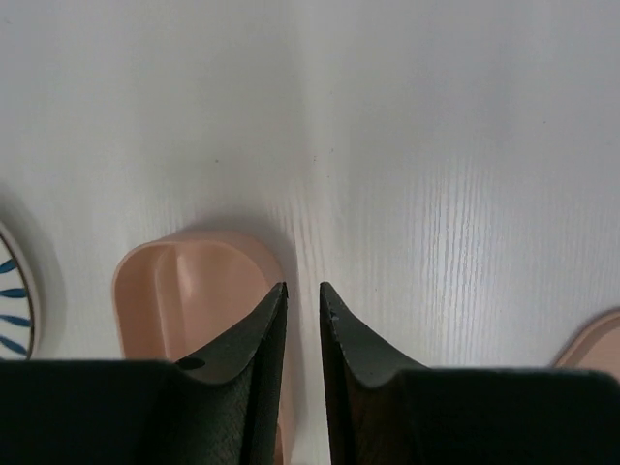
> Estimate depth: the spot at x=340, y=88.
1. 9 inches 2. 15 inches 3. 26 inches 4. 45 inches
1
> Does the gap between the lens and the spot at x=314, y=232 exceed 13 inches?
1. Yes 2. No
2
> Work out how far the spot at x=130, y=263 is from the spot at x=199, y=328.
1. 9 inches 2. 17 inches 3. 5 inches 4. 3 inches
4
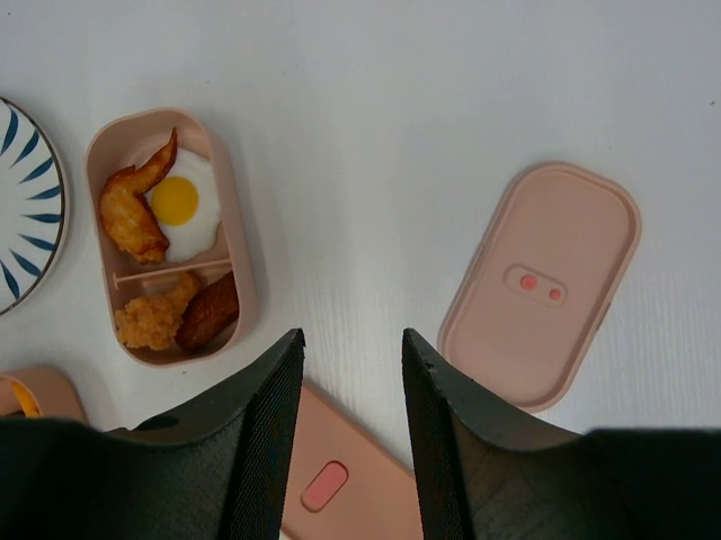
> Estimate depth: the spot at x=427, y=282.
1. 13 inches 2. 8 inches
1
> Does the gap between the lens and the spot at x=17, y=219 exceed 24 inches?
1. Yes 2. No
2
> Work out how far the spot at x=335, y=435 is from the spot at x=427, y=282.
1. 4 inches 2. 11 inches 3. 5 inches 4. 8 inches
3
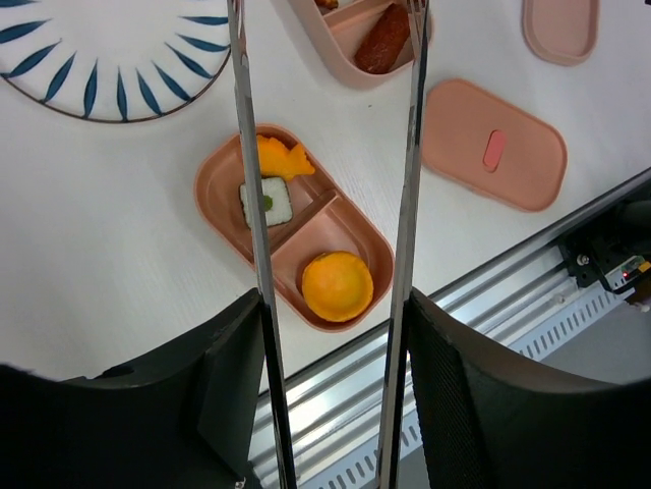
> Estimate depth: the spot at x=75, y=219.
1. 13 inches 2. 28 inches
1
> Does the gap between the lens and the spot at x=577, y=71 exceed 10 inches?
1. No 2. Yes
2
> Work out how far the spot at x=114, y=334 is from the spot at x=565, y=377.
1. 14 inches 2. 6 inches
1
